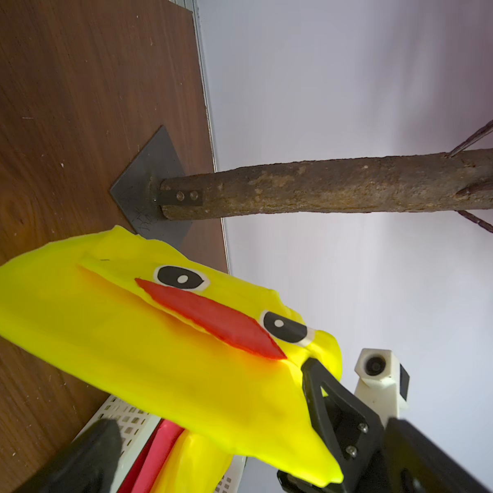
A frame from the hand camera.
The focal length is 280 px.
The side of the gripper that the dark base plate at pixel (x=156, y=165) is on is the left.
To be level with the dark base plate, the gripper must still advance 13.4 inches.
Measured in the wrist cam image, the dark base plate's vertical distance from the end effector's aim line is 1.0 inches up.
